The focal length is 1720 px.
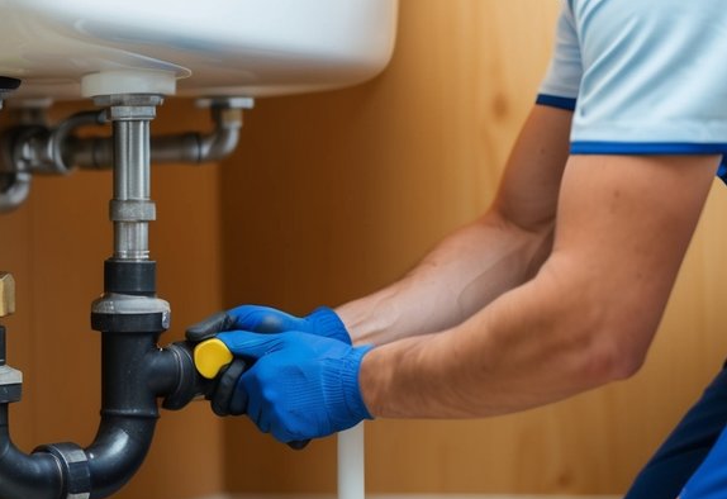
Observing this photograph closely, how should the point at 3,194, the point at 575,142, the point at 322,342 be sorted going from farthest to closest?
the point at 3,194, the point at 322,342, the point at 575,142

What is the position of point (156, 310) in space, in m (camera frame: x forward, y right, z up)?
(1.31, -0.16, -0.05)

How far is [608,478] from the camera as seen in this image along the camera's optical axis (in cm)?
170

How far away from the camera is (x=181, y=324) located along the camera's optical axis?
5.88 feet

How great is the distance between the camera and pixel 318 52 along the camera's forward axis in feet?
4.34

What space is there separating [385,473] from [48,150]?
1.72ft

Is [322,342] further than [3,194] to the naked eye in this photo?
No

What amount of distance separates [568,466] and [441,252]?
1.19 feet

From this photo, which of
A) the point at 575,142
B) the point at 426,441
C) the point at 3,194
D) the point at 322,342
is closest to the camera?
the point at 575,142

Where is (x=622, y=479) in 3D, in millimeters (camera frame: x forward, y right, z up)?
(1690, 252, -224)

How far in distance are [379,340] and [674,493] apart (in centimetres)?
27

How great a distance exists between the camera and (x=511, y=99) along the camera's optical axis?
1723 mm

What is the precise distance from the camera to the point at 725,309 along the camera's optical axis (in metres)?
1.65

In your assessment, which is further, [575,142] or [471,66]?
[471,66]

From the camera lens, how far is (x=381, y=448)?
5.84ft

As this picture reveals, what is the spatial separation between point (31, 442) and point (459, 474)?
1.47 ft

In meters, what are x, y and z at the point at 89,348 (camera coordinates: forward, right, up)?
(1.64, -0.26, -0.09)

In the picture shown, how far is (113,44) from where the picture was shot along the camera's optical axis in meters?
1.14

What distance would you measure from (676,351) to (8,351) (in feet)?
2.08

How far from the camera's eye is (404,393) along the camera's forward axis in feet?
3.91

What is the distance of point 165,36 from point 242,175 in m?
0.70

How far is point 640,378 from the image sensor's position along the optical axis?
5.53 feet
